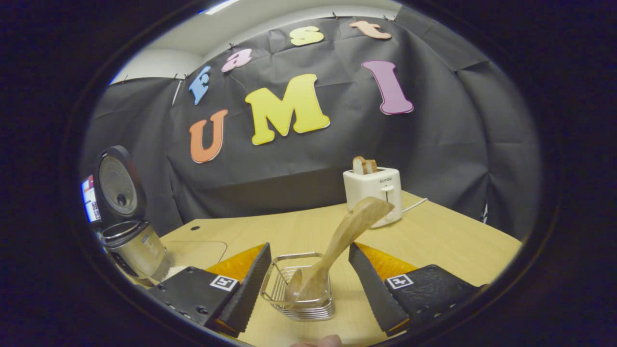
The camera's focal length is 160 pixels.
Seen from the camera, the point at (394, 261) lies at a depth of 93 millimeters.
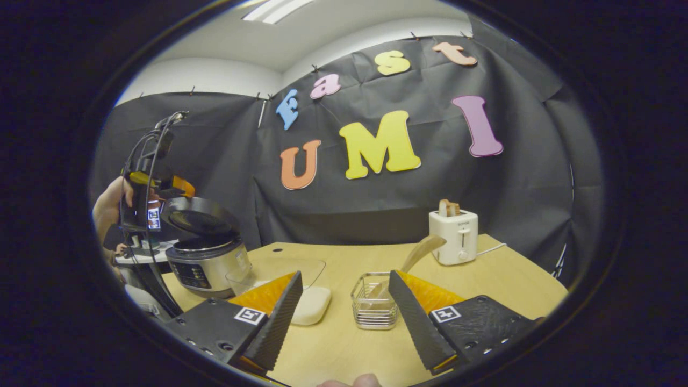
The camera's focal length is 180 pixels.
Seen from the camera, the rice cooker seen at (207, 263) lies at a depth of 308 millimeters.
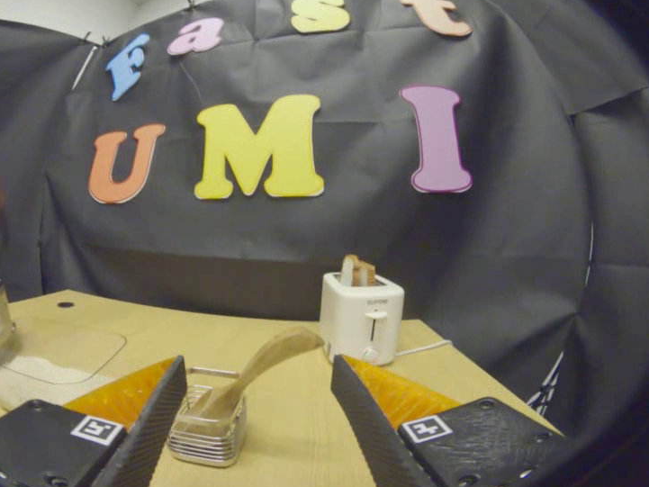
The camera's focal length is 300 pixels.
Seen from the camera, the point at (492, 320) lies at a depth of 659 millimeters.
